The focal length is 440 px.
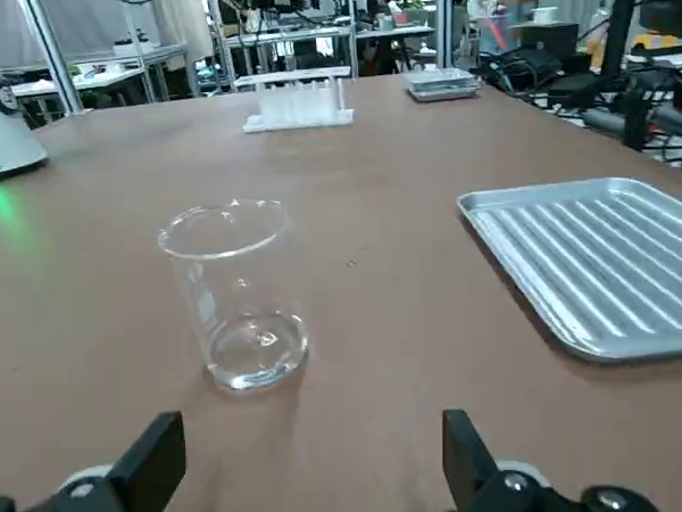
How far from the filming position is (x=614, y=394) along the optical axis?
0.794 feet

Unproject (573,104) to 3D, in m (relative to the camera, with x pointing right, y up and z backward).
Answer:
(0.445, 0.291, -0.836)

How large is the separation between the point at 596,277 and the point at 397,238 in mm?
172

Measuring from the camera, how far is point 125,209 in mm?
570

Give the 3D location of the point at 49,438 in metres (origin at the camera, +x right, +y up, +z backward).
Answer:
(-0.169, -0.106, -0.253)

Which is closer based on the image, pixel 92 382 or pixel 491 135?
pixel 92 382

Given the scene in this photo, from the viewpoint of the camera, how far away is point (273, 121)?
2.889ft

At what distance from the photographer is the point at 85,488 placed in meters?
0.096

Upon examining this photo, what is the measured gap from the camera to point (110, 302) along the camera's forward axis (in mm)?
377

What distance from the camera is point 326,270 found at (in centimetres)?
38.9

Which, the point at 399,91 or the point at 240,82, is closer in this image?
the point at 240,82

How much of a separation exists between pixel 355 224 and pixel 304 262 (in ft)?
0.285

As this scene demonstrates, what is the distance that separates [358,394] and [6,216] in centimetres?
58.8

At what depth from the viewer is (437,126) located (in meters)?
0.781

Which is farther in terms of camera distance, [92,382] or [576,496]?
[92,382]

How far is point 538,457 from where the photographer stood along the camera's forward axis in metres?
0.213

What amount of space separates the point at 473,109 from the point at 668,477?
0.793m
